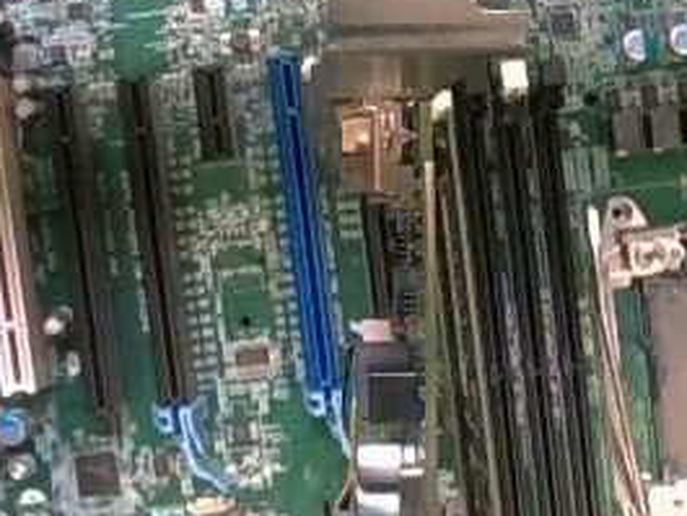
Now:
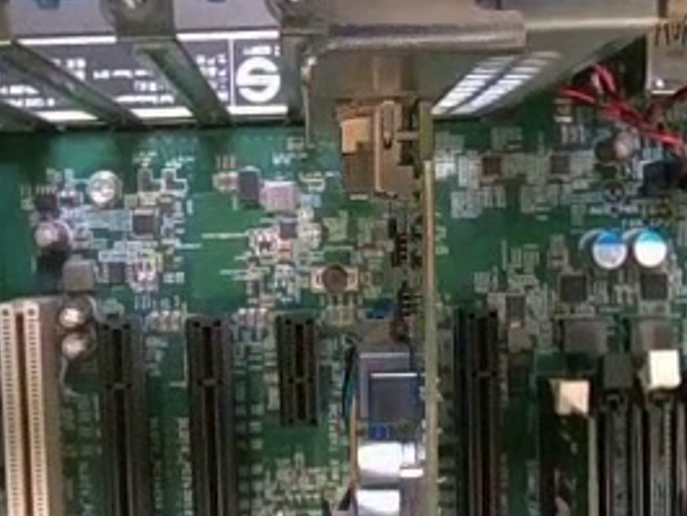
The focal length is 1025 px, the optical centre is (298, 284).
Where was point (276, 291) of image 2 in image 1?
[192, 57]
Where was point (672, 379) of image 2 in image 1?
[522, 82]
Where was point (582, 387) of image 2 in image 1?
[446, 96]
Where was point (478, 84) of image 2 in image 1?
out of view
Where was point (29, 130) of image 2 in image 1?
out of view
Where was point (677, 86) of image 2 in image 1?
out of view
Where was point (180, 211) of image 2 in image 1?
out of view
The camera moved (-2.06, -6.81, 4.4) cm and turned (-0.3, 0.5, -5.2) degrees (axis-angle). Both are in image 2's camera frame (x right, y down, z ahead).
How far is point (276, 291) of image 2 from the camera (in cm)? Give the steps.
Match in image 1: (192, 57)
Lens distortion: small
Without the rotation = (192, 57) rotated by (0.3, -0.5, 5.2) degrees = (204, 42)
Parallax in y = 42 - 291 = -249 px
Pixels from centre = 42 - 284 = -242 px
Depth = (focal length · move down - pixels from centre · move ahead) / parallax = (1025 · (-6.81) - (-242) · 4.4) / (-249) = (-6980.25 - (-1064.8)) / (-249) = -5915.45 / (-249) = 23.8 cm
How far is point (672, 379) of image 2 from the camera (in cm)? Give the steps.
Match in image 1: (522, 82)
Lens distortion: small
Without the rotation = (522, 82) rotated by (0.3, -0.5, 5.2) degrees = (530, 98)
Parallax in y = 98 - 379 = -281 px
Pixels from centre = 98 - 284 = -186 px
Depth = (focal length · move down - pixels from centre · move ahead) / parallax = (1025 · (-6.81) - (-186) · 4.4) / (-281) = (-6980.25 - (-818.4)) / (-281) = -6161.85 / (-281) = 21.9 cm
